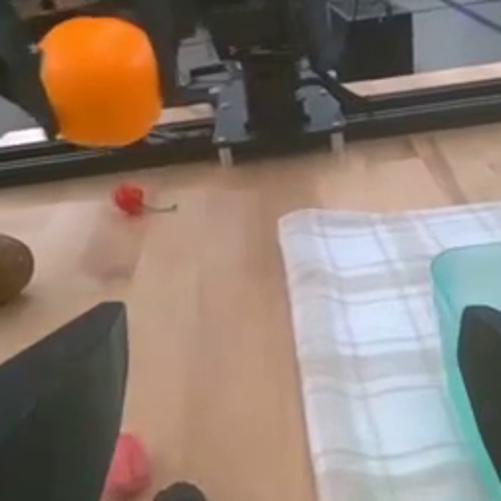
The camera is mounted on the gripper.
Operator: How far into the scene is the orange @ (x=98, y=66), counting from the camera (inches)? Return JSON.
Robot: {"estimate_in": 9.8}
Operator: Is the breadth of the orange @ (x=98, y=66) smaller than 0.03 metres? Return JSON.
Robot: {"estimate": false}
